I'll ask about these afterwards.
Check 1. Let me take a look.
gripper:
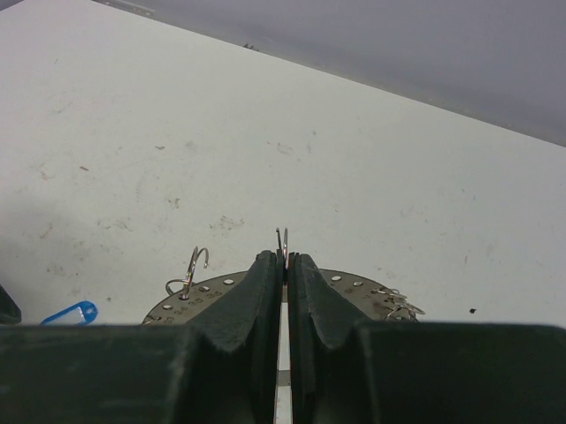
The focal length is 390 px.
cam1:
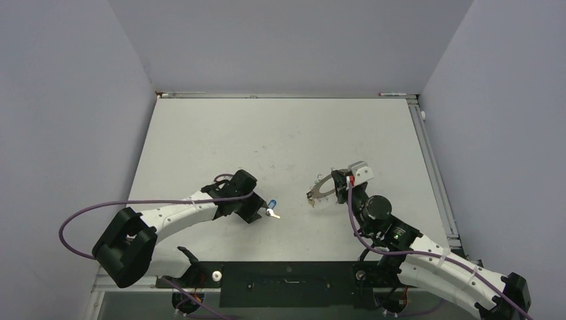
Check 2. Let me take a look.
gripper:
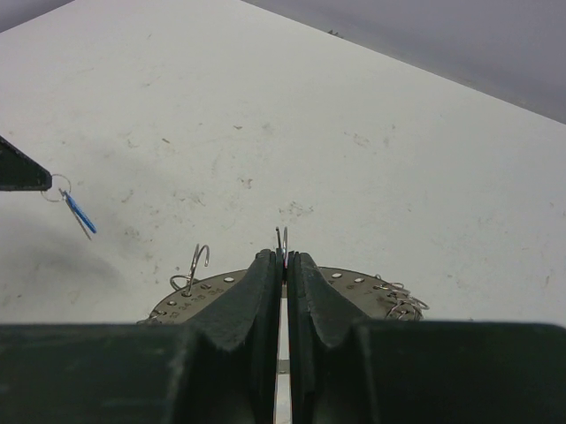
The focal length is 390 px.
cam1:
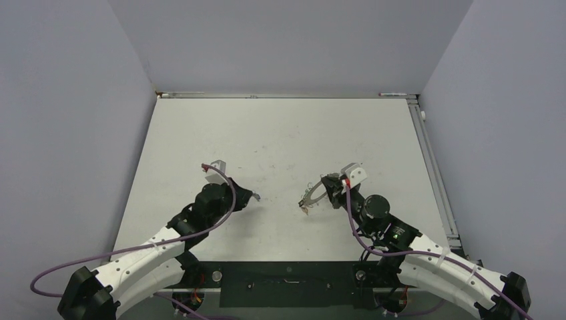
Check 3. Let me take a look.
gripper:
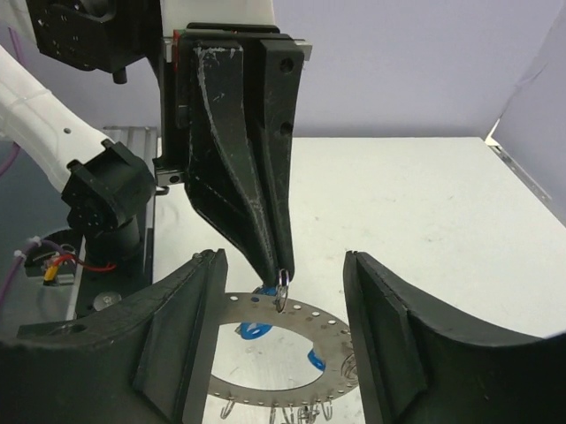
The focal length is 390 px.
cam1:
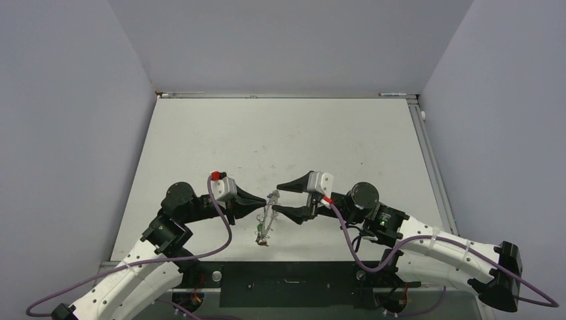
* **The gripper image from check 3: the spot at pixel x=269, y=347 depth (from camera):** 43.9 centimetres
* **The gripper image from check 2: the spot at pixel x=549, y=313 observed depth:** 35.4 centimetres
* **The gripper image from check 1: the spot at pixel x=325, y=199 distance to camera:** 45.7 centimetres
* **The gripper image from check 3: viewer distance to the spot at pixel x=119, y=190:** 39.9 centimetres
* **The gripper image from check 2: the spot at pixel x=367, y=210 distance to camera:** 42.4 centimetres
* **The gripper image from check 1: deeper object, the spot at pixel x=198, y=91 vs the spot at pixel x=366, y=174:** the spot at pixel x=198, y=91
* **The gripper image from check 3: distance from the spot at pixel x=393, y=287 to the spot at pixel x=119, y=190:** 36.0 centimetres
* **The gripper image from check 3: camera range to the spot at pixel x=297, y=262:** 53.5 centimetres
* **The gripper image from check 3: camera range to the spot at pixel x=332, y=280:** 52.1 centimetres
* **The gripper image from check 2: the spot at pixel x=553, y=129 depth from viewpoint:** 51.8 centimetres
